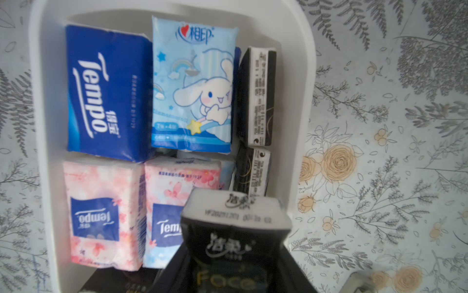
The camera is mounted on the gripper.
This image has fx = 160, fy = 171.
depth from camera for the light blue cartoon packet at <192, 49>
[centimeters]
It's about 9.4 centimeters away.
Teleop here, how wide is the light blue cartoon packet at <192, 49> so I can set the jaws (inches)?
Something like 1.8 inches.
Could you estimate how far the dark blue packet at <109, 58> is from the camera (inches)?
The camera is 3.7 inches from the dark blue packet at <109, 58>.
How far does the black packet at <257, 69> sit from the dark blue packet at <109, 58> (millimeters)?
They're about 90 millimeters apart.
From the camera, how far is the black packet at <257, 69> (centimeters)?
It's 11.2 centimeters away.
